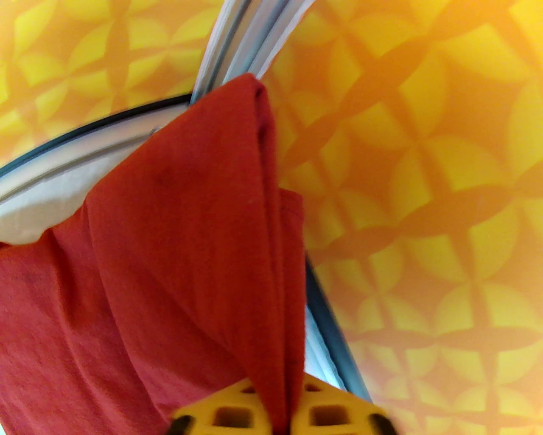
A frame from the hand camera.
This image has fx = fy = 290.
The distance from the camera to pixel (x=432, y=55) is 0.094 meters.
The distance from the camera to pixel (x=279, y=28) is 0.152 meters.
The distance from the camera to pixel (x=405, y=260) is 0.152 meters.
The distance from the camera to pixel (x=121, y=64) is 0.145 meters.
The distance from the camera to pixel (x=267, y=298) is 0.075 meters.
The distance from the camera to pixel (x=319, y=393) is 0.072 meters.
